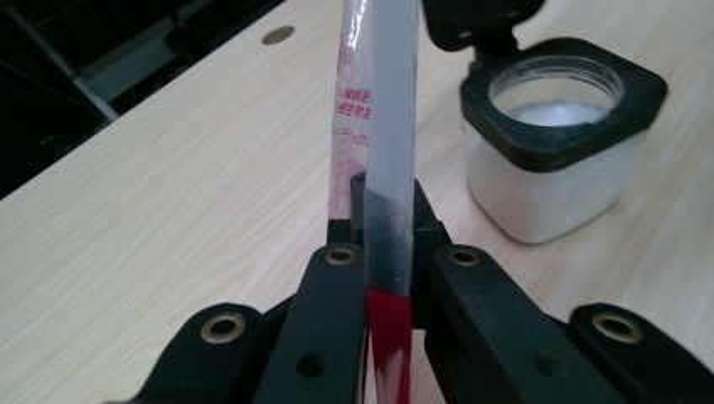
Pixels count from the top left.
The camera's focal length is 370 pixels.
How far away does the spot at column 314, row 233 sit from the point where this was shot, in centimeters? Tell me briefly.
Roughly 26.3 centimeters from the viewpoint.
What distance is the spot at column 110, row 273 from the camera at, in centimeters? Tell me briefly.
Roughly 29.3 centimeters.
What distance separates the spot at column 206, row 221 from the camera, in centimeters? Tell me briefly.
About 30.2 centimeters from the camera.
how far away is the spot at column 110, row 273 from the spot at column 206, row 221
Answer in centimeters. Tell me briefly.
Estimated: 8.6 centimeters.
